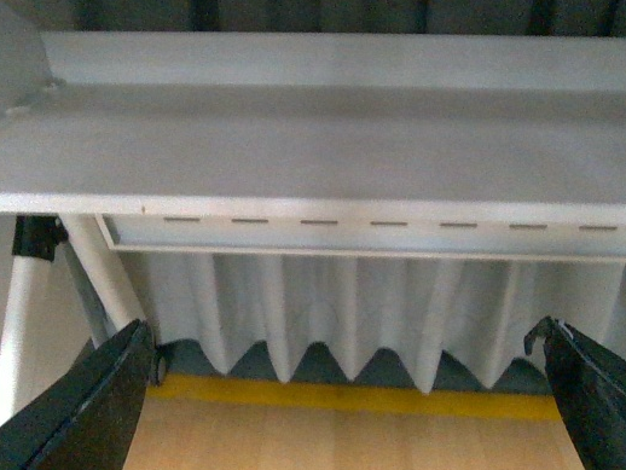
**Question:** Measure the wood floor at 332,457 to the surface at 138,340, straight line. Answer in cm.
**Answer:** 73.5 centimetres

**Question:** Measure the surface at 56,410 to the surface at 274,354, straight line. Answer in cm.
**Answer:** 75.2 centimetres

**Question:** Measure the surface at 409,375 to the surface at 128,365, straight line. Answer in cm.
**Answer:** 79.6 centimetres

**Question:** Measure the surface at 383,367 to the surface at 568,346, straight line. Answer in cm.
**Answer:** 78.0 centimetres

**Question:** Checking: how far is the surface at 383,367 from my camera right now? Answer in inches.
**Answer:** 33.0 inches

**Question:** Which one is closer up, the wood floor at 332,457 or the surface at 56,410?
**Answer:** The surface at 56,410

